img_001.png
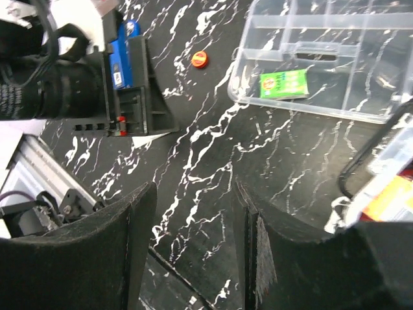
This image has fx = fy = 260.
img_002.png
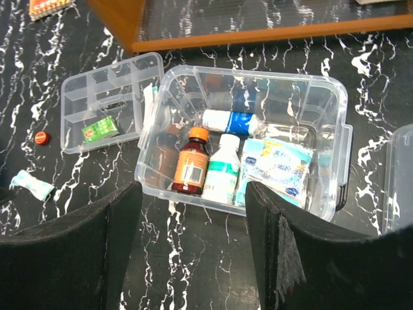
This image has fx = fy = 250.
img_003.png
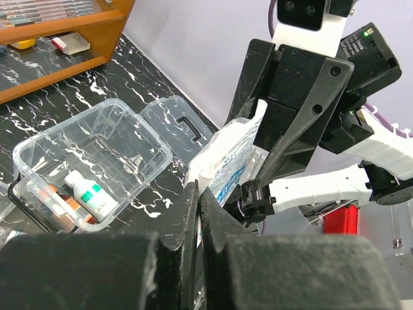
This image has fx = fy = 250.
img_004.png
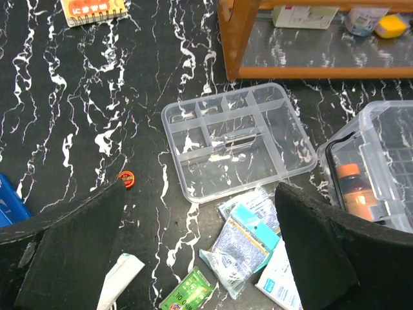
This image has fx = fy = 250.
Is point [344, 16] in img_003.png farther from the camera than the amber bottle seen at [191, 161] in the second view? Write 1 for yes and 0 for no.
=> 0
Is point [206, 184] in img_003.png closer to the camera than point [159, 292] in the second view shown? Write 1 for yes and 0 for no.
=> 1
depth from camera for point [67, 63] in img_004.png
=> 0.423 m
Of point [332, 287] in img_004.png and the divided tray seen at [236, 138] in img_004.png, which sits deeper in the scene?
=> the divided tray seen at [236, 138] in img_004.png
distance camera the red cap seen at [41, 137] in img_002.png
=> 0.482 m
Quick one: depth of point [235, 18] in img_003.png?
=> 0.662 m
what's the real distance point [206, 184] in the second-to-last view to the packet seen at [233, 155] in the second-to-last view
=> 0.035 m
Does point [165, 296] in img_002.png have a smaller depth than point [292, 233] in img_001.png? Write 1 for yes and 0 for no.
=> 0
